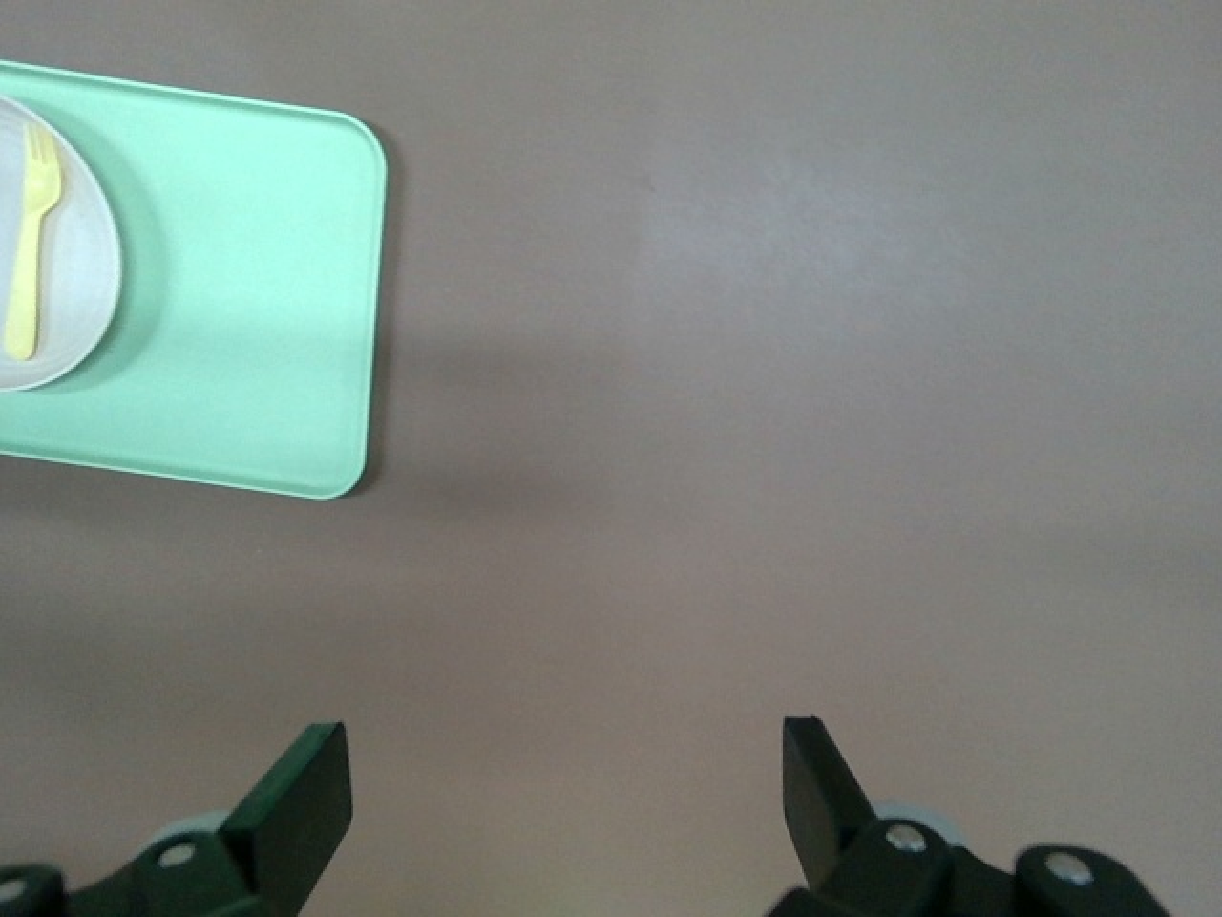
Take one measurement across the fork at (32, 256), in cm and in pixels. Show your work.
Actual size ~ 15.8 cm
Edge pixels: (22, 360), (46, 128)
Size in pixels = sqrt((46 - 22)**2 + (360 - 128)**2) = 233 px
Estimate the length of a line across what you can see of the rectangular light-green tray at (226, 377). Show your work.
Actual size ~ 26.9 cm
Edge pixels: (152, 473), (206, 94)
Size in pixels = sqrt((206 - 152)**2 + (473 - 94)**2) = 383 px
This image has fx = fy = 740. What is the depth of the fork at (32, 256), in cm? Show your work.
Depth = focal length * actual size / size in pixels = 740 * 15.8 / 233 = 50.2 cm
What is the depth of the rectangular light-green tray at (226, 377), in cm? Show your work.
Depth = focal length * actual size / size in pixels = 740 * 26.9 / 383 = 52.0 cm
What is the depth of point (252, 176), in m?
0.496
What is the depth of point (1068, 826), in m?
0.598
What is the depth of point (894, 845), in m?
0.102
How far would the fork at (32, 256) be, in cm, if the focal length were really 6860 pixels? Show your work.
Depth = focal length * actual size / size in pixels = 6860 * 15.8 / 233 = 465.2 cm
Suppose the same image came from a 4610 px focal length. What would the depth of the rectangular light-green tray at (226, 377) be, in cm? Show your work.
Depth = focal length * actual size / size in pixels = 4610 * 26.9 / 383 = 323.8 cm
